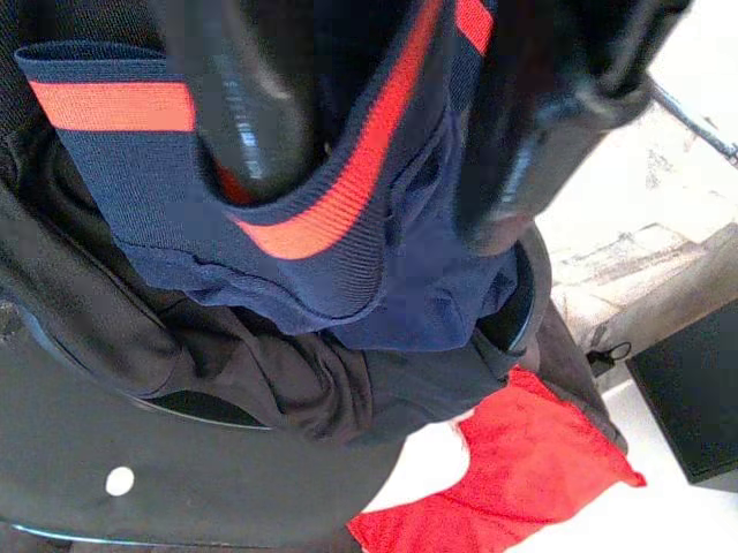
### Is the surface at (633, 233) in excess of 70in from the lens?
Nope

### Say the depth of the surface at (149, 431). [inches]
13.3in

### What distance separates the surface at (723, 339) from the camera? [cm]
100.9cm

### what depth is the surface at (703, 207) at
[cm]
108.3cm

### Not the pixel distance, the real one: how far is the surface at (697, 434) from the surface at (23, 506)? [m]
1.198m

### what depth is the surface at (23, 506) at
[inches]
12.2in

